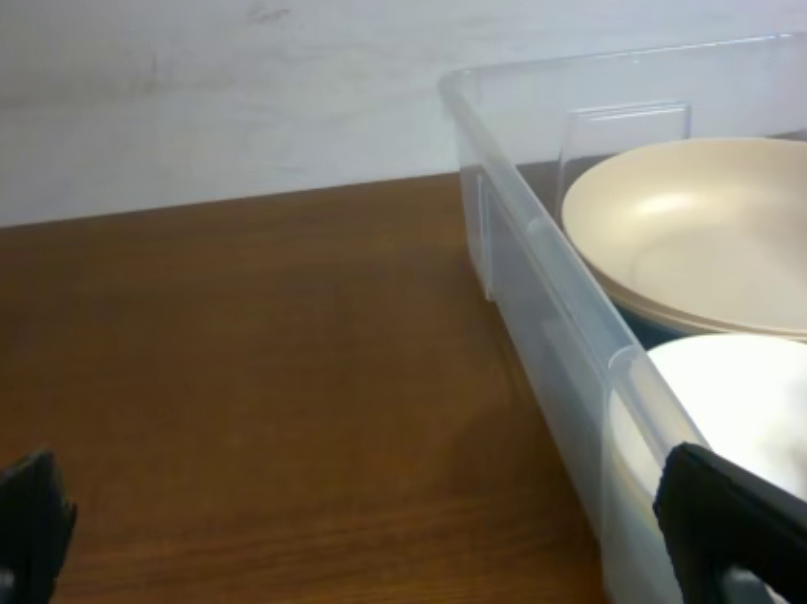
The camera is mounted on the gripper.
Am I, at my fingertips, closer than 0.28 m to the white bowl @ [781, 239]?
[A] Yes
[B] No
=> B
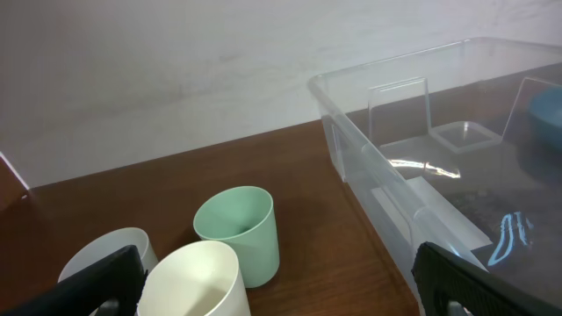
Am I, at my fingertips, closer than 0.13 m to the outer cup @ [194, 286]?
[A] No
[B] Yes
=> A
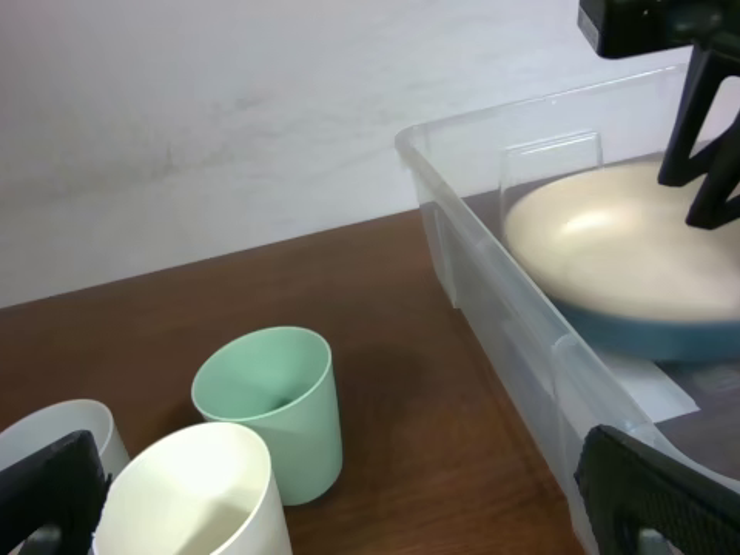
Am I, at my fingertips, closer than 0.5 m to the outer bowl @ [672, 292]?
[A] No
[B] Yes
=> B
